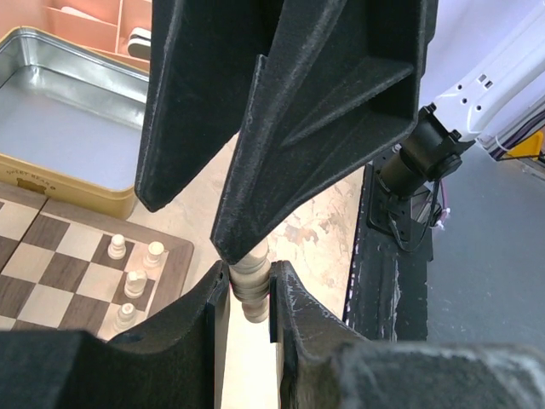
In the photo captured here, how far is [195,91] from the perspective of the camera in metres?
0.122

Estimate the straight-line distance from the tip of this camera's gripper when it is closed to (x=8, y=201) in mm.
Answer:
293

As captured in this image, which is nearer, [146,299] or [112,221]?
[146,299]

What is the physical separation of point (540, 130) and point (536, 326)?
47.9 centimetres

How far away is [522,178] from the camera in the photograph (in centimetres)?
78.2

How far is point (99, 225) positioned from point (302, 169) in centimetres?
29.3

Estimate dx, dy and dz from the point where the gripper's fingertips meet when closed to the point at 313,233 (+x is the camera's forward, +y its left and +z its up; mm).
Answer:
(334, -61, -11)

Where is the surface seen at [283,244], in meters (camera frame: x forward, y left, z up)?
(0.452, -0.014, -0.049)

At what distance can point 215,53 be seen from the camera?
0.123 meters

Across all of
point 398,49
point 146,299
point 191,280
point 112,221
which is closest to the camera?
point 398,49

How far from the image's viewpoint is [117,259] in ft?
1.103

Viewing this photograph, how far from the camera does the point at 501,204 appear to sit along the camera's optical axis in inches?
27.23

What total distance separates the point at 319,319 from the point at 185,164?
0.075m

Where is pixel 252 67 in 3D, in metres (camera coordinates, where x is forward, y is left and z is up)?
(0.140, 0.008, 0.052)

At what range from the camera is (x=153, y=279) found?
34.1 cm

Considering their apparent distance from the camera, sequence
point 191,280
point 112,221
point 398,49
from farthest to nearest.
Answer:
point 191,280, point 112,221, point 398,49

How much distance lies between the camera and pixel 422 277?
0.500 metres

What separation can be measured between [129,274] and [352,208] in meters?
0.333

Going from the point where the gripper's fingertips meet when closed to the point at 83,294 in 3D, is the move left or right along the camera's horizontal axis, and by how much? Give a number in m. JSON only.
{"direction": "left", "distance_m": 0.154}

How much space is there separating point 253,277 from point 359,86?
68 millimetres

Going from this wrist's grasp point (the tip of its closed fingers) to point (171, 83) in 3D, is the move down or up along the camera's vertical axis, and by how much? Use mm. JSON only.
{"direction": "up", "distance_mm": 64}

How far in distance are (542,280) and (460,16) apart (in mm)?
481

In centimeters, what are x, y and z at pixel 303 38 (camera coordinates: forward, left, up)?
(8.7, -0.7, 3.9)

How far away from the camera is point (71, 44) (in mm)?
422

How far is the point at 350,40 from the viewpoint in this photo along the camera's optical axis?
0.349ft

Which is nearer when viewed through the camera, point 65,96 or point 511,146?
point 65,96
